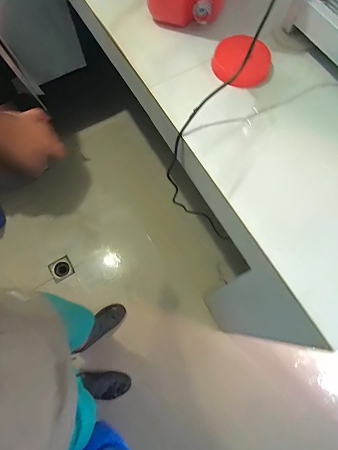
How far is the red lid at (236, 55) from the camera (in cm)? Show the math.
Edge pixels: (211, 62), (271, 62)
Real size ~ 13.0 cm
Apparent size = 271 - 211 = 60 px
Focal length ~ 280 px
Depth = focal length * real size / apparent size = 280 * 13.0 / 60 = 60.7 cm
